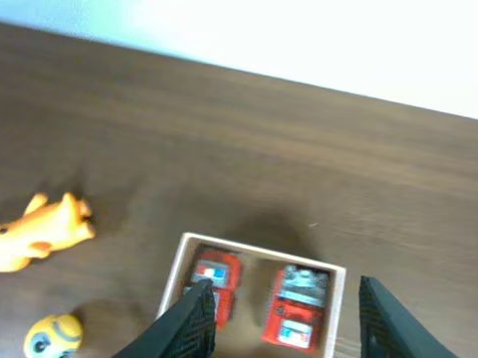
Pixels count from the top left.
Would a leftward move of the gripper carry it toward the yellow toy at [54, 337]? Yes or no? yes
In this photo, is the red toy car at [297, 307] on the right or the left side of the gripper? right
